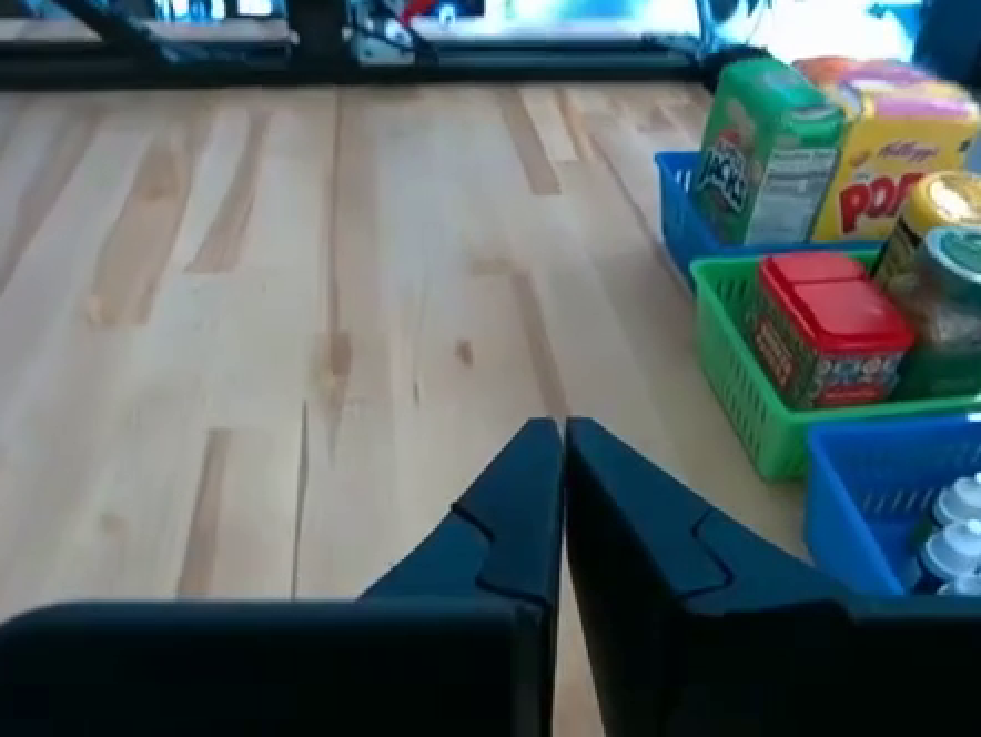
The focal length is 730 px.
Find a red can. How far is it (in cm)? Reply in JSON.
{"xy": [828, 329], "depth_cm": 29.2}
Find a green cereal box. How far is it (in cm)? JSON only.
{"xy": [773, 134], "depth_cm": 35.8}
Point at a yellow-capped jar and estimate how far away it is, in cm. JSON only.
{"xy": [957, 196], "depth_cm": 32.5}
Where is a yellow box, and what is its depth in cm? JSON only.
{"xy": [913, 114], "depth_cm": 36.2}
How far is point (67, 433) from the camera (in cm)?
33.7
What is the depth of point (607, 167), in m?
0.57
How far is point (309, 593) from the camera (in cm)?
28.3
